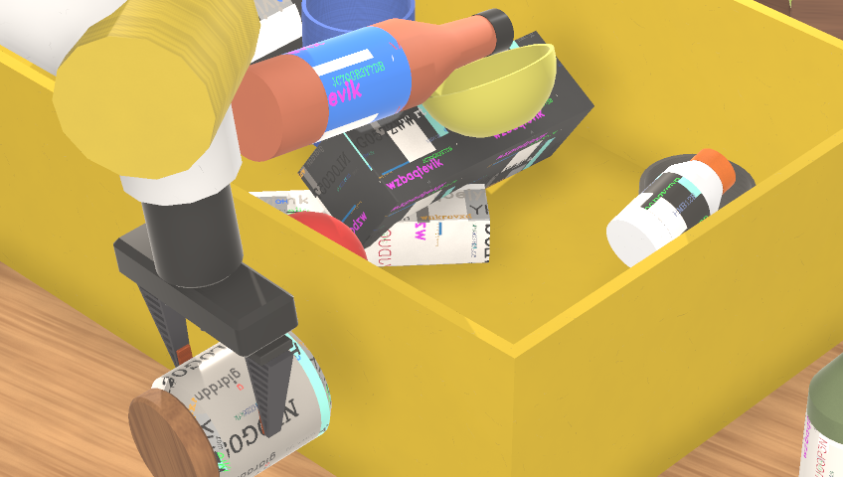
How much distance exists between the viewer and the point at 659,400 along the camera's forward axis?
1.663 meters

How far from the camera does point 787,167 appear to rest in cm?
167.6

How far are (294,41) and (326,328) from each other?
1.509 feet

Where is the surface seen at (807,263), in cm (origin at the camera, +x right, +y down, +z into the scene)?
(24.3, 1.6, 173.2)

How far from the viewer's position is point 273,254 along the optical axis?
5.392 feet

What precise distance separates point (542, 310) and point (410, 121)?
15.5cm

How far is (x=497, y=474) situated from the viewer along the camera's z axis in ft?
5.178

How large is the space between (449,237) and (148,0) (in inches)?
18.89

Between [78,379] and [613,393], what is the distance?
0.371 metres

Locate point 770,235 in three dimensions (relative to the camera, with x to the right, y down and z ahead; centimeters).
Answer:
(21.4, -0.2, 168.0)

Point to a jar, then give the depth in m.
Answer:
(224, 416), 1.556 m

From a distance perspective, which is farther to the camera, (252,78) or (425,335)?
(252,78)

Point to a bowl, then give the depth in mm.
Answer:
[498,96], 1796 mm

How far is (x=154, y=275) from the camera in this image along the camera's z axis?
5.062 ft

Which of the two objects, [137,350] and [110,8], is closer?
[110,8]

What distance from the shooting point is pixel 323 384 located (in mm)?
1590

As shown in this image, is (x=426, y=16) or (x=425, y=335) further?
(x=426, y=16)

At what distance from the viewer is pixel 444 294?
1.848 meters

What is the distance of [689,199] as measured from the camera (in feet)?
5.627
